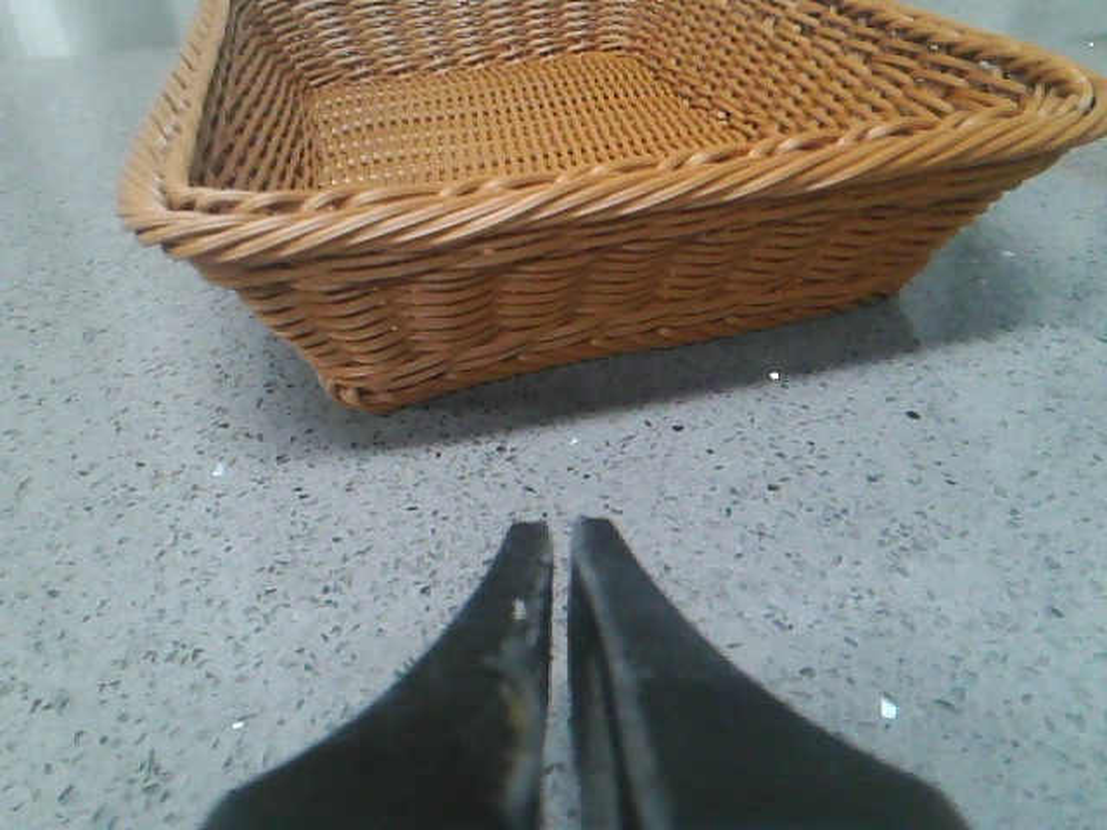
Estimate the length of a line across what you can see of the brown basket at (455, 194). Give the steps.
True size: about 20.4 cm
Opposite edges: (121, 205), (986, 205)
Apparent size = 986 - 121 = 865 px
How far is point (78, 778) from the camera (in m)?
0.143
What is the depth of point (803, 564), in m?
0.175
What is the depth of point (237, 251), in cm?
16.1
